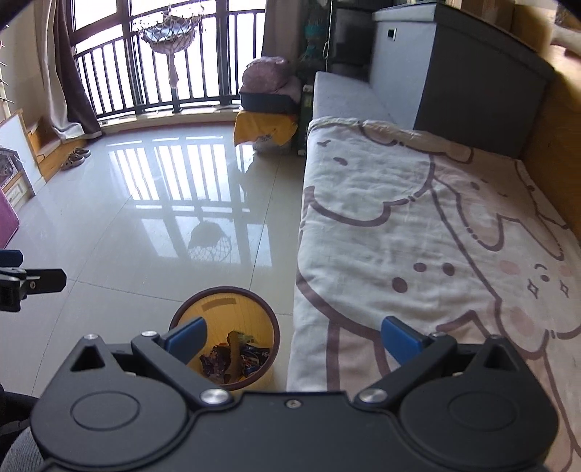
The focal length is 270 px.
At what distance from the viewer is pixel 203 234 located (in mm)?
1111

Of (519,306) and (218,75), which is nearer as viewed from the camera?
(519,306)

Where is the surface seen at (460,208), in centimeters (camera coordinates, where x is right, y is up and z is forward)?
(28.4, 7.8, 40.4)

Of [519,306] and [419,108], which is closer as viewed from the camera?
[519,306]

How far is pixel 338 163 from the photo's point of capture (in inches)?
17.85

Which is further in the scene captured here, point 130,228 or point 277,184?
point 277,184

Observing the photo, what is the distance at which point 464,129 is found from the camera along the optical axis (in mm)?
519

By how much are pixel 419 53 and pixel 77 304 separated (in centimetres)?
141.1

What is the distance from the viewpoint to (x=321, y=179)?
416mm

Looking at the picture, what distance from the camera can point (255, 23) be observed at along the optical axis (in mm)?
1364

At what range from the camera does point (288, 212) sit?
3.981 feet

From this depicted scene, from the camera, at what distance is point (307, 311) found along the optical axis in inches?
10.56

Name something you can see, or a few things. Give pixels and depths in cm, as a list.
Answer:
- yellow-draped box (264, 127): 136.4 cm
- cartoon-print blanket (417, 232): 35.4 cm

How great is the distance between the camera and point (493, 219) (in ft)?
1.29

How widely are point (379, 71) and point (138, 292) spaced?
1.24 m

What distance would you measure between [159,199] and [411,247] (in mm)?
1310

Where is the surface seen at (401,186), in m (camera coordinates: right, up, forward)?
(0.177, 0.113, 0.426)

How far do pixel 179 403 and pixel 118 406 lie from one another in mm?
15
